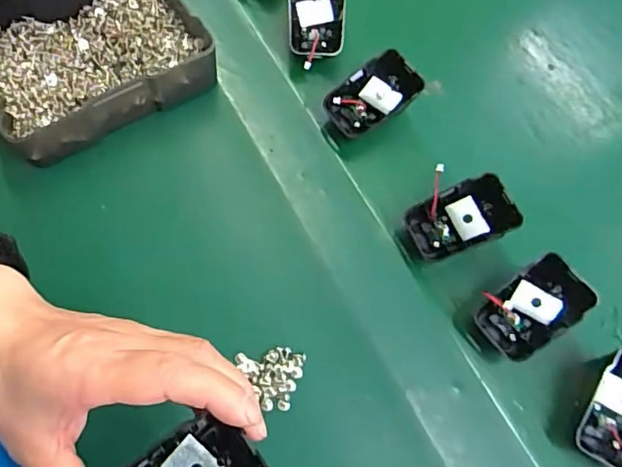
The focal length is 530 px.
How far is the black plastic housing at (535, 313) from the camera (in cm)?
34.7
